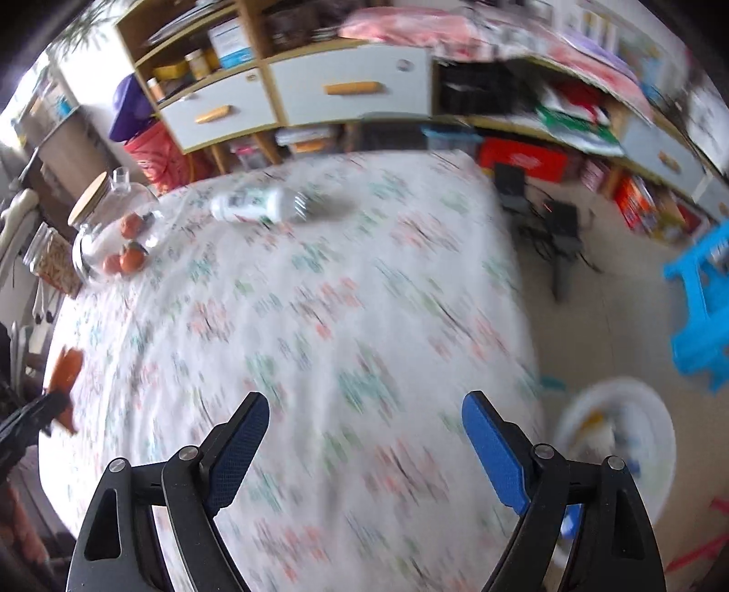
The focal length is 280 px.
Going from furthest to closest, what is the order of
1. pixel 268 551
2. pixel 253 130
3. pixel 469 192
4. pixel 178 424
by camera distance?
pixel 253 130 > pixel 469 192 > pixel 178 424 > pixel 268 551

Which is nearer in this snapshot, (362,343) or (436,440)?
(436,440)

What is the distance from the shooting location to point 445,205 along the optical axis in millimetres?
255

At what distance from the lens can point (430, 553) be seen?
141 millimetres

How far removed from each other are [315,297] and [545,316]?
0.523 metres

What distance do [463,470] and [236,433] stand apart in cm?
15.3

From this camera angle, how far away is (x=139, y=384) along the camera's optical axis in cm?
21.8

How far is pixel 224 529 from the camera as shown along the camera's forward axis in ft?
0.523

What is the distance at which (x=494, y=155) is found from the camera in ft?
2.168

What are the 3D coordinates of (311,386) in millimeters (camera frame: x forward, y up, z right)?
(203, -49, -41)

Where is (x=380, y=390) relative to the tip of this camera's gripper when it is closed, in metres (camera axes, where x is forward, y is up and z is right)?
(0.067, -0.014, 0.009)

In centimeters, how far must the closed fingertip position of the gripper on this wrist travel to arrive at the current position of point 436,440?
8.1

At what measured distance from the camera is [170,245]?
0.940ft

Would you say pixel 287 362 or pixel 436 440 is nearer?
pixel 436 440

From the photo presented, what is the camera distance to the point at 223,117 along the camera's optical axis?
55.8cm

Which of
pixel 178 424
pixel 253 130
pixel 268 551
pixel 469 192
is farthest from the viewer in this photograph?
pixel 253 130

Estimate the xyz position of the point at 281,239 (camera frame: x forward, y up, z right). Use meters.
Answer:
(0.264, 0.081, -0.085)

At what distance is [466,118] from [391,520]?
77.3 cm

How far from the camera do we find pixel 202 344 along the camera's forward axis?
0.229 meters

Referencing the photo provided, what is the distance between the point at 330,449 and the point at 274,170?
1.071ft

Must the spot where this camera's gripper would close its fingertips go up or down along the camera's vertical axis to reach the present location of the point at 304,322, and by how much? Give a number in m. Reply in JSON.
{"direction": "up", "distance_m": 0.035}

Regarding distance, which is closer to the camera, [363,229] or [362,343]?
[362,343]

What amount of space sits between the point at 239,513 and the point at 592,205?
1097 millimetres

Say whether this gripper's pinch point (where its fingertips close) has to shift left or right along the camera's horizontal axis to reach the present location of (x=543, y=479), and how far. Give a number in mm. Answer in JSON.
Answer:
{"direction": "right", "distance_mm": 47}

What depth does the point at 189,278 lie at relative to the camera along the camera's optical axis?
0.262 metres

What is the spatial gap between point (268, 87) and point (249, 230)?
0.535 metres

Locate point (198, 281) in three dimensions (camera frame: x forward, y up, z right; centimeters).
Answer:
(25.9, 4.1, -17.8)
